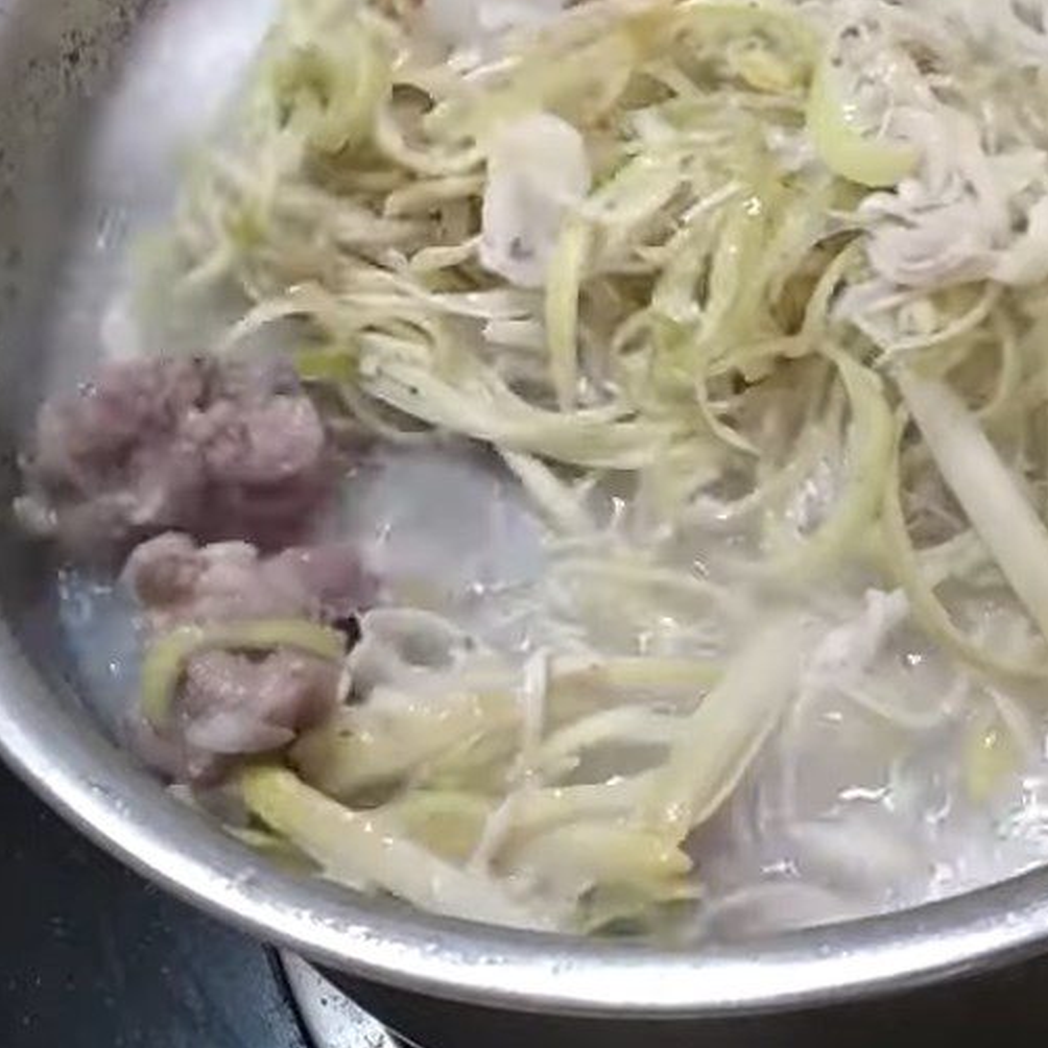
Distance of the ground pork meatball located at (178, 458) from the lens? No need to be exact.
502 mm.
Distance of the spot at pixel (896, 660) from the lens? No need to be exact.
490 mm.
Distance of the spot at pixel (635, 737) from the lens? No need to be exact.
481 mm.
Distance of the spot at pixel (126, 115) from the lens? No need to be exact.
567 mm.
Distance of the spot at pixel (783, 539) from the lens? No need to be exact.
497 mm.
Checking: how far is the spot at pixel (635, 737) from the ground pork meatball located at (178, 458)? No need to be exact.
79 mm.
